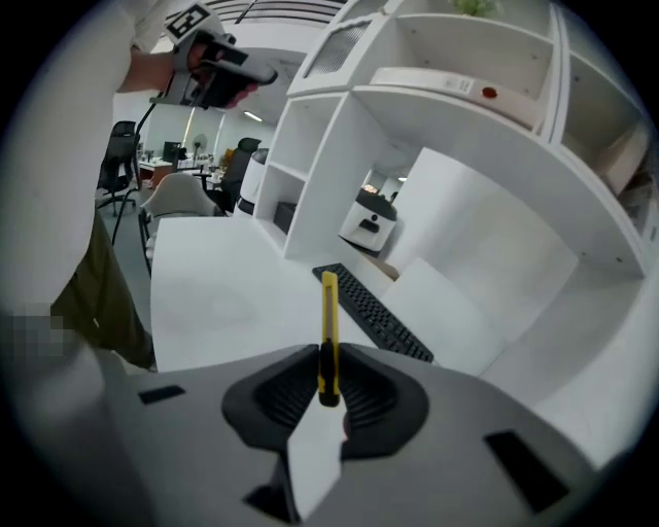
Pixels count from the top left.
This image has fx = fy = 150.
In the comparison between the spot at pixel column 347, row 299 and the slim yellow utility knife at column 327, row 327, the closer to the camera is the slim yellow utility knife at column 327, row 327.
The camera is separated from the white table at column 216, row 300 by 27.0 cm.
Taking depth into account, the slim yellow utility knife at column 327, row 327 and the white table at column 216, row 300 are 27.9 cm apart.
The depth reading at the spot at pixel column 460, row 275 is 61.1 cm.
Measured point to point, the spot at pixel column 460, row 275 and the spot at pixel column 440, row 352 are 42.9 cm apart.
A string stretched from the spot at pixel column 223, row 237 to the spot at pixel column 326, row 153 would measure 39.0 cm.
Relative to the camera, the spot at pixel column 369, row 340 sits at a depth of 36.0 cm.
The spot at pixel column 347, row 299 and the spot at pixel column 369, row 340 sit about 12.2 cm from each other.
